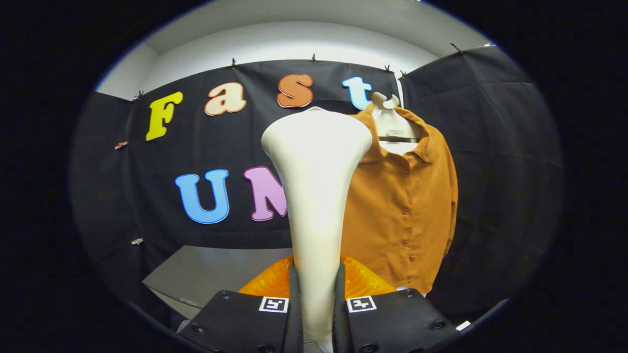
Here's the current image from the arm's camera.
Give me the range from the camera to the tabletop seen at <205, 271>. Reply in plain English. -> 34.0 cm or so.
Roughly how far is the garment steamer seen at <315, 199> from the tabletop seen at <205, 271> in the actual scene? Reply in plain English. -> Roughly 49.2 cm in a straight line.
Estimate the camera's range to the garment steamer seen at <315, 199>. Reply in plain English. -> It's 10.6 cm away.
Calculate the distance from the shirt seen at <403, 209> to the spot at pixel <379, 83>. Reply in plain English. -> roughly 112.2 cm
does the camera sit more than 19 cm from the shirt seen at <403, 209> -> Yes.
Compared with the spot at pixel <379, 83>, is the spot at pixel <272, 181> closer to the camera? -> Yes.
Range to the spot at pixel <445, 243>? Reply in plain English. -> 36.5 cm, roughly.
